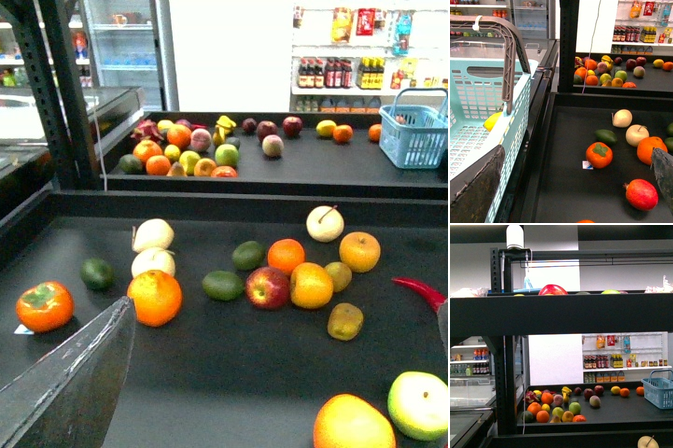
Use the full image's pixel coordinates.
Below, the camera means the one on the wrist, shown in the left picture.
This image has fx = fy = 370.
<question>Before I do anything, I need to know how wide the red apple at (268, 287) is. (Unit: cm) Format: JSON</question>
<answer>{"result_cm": 8.2}</answer>
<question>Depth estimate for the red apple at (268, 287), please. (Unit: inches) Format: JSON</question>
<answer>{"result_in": 26.7}</answer>
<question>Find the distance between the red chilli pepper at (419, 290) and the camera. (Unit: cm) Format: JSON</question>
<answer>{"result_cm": 74.5}</answer>
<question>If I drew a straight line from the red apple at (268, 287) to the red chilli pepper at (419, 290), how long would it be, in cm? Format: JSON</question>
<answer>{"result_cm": 31.5}</answer>
